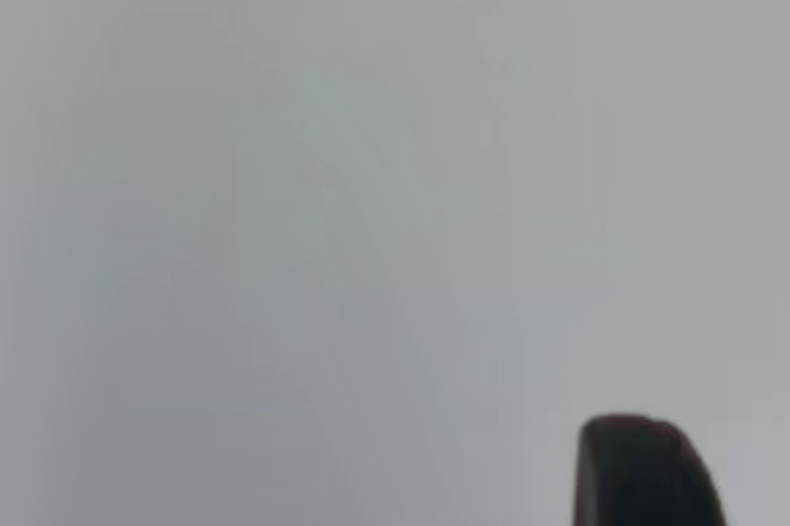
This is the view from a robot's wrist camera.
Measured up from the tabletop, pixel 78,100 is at 0.00 m.
